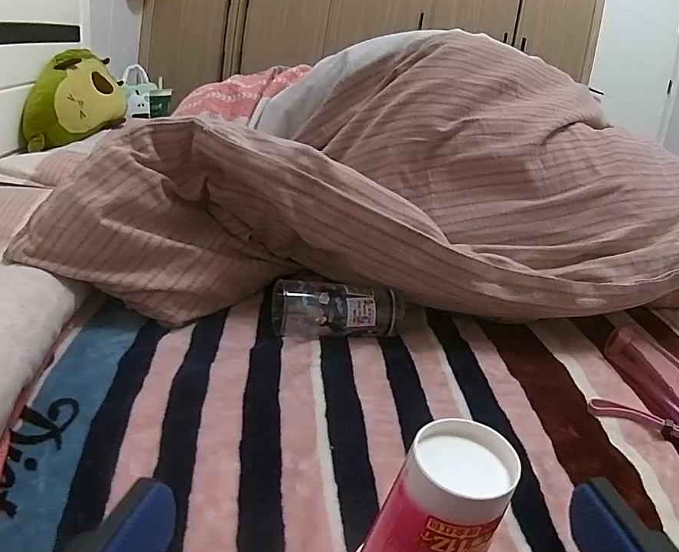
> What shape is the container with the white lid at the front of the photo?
It is a cylinder.
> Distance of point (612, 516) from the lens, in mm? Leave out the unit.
80
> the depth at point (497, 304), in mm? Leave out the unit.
511
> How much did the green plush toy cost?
The photo can't show what the plush toy cost, so I can't tell.
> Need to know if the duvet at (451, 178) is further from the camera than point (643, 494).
yes
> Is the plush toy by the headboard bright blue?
No, it is green.
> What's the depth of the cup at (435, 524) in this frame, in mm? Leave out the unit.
198
